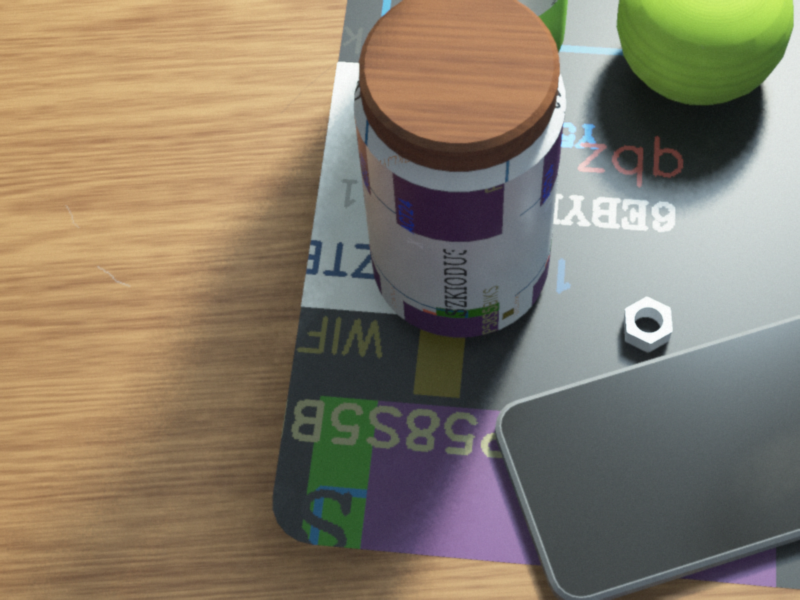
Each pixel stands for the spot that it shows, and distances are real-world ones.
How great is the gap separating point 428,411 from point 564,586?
0.081m

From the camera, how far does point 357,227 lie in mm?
588

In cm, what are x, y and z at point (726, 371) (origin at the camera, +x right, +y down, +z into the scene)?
(11.6, 2.5, 54.7)

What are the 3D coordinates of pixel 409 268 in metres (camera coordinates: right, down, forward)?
(0.003, -0.011, 0.522)

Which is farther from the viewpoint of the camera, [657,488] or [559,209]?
[559,209]

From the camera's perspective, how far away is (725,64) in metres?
0.563

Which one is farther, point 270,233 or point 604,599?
point 270,233

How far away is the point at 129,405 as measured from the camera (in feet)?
1.834

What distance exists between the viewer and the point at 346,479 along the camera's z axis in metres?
0.543

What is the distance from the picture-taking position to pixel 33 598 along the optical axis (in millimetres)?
528

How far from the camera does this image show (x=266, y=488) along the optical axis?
1.781 ft

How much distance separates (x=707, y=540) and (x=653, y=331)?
0.083 metres

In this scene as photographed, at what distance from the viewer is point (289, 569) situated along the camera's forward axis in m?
0.529

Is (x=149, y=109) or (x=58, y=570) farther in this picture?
(x=149, y=109)

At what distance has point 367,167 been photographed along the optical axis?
48.8 cm

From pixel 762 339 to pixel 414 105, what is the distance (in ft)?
0.567

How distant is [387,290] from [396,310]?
0.034 ft
